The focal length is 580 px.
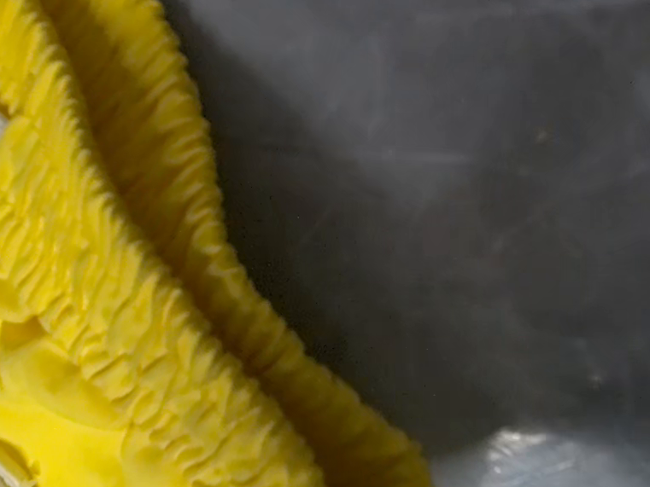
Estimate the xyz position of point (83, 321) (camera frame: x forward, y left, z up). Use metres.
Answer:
(0.114, 0.048, -0.015)

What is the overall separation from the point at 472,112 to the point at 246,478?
0.211ft

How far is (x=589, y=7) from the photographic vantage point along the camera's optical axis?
71 millimetres

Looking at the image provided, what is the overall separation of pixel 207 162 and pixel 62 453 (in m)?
0.10

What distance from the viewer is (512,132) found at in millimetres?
80

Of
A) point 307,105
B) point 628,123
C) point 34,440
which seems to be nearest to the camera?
point 628,123

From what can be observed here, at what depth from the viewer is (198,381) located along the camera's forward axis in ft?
0.32

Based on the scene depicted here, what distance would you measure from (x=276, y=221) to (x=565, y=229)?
49 mm

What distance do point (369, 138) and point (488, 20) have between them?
0.02 meters

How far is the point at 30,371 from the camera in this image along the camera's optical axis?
0.445ft

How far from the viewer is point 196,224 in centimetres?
10.2

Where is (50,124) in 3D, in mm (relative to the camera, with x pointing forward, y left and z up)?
(108, 51, 21)

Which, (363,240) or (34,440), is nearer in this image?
(363,240)

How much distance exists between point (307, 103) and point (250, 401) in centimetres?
4.7

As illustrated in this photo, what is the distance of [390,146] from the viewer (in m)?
0.09

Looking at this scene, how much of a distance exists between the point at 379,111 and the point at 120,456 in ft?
0.31

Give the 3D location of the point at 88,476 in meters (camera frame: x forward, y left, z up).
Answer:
(0.148, 0.062, -0.058)

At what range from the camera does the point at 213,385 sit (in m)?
0.10

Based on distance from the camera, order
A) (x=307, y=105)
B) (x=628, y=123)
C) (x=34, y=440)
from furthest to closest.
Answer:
1. (x=34, y=440)
2. (x=307, y=105)
3. (x=628, y=123)

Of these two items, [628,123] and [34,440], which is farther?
[34,440]

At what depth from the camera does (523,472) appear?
9.9cm

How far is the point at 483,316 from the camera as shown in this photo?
0.09m
